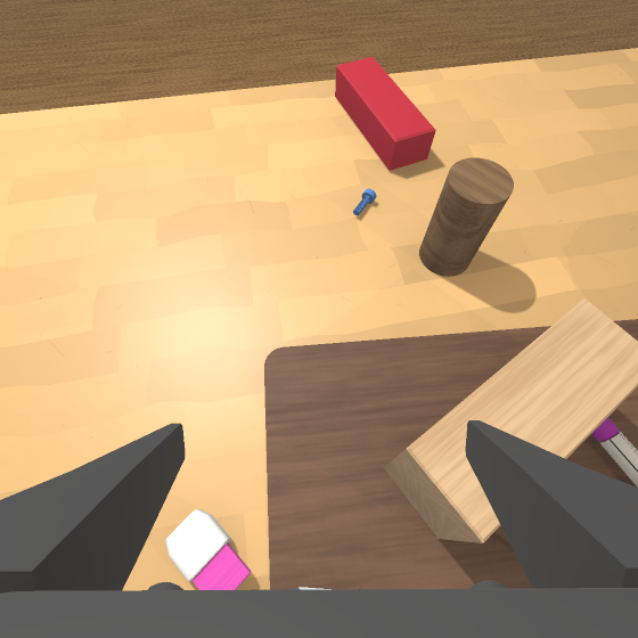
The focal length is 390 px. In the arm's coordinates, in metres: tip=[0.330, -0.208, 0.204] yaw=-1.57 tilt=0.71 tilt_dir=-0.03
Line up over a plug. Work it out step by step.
Plug: pixel (206, 554)
Spot straight below the gripper: (319, 481)
Gap right in the image ≈ -0.049 m
Gap up in the image ≈ -0.030 m
Image right, in the arm's axes = (cos(yaw), sin(yaw)) = (cos(-1.57), sin(-1.57)) = (0.001, -1.000)
Image up, in the arm's axes = (-sin(yaw), cos(yaw)) = (1.000, 0.001)
Move = gap right · image right + gap up · image up = -0.049 · (0.001, -1.000) + (-0.030) · (1.000, 0.001) = (-0.030, 0.049) m
Goal = tip + move = (0.330, -0.208) + (-0.030, 0.049) = (0.300, -0.159) m
Distance to move = √((-0.030)² + 0.049²) = 0.057 m
Lined up before the move (within 0.02 m)? 0.057 ≥ 0.02, so no
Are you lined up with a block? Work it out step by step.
Block: pixel (523, 406)
Spot straight below the gripper: (319, 481)
Gap right in the image ≈ 0.080 m
Gap up in the image ≈ 0.022 m
Image right, in the arm's axes = (cos(yaw), sin(yaw)) = (cos(-1.57), sin(-1.57)) = (0.001, -1.000)
Image up, in the arm's axes = (-sin(yaw), cos(yaw)) = (1.000, 0.001)
Move = gap right · image right + gap up · image up = 0.080 · (0.001, -1.000) + 0.022 · (1.000, 0.001) = (0.022, -0.080) m
Goal = tip + move = (0.330, -0.208) + (0.022, -0.080) = (0.352, -0.288) m
Distance to move = √(0.022² + (-0.080)²) = 0.083 m
Lined up (within 0.02 m)? 0.083 ≥ 0.02, so no
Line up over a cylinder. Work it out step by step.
Cylinder: pixel (464, 214)
Spot straight below the gripper: (319, 481)
Gap right in the image ≈ 0.076 m
Gap up in the image ≈ 0.124 m
Image right, in the arm's axes = (cos(yaw), sin(yaw)) = (cos(-1.57), sin(-1.57)) = (0.001, -1.000)
Image up, in the arm's axes = (-sin(yaw), cos(yaw)) = (1.000, 0.001)
Move = gap right · image right + gap up · image up = 0.076 · (0.001, -1.000) + 0.124 · (1.000, 0.001) = (0.124, -0.076) m
Goal = tip + move = (0.330, -0.208) + (0.124, -0.076) = (0.454, -0.284) m
Distance to move = √(0.124² + (-0.076)²) = 0.145 m
Lined up before the move (within 0.02 m)? 0.145 ≥ 0.02, so no
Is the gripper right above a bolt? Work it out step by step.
Bolt: pixel (366, 199)
Spot straight below the gripper: (319, 481)
Gap right in the image ≈ 0.034 m
Gap up in the image ≈ 0.182 m
Image right, in the arm's axes = (cos(yaw), sin(yaw)) = (cos(-1.57), sin(-1.57)) = (0.001, -1.000)
Image up, in the arm's axes = (-sin(yaw), cos(yaw)) = (1.000, 0.001)
Move = gap right · image right + gap up · image up = 0.034 · (0.001, -1.000) + 0.182 · (1.000, 0.001) = (0.182, -0.034) m
Goal = tip + move = (0.330, -0.208) + (0.182, -0.034) = (0.512, -0.242) m
Distance to move = √(0.182² + (-0.034)²) = 0.185 m
Lined up (within 0.02 m)? 0.185 ≥ 0.02, so no
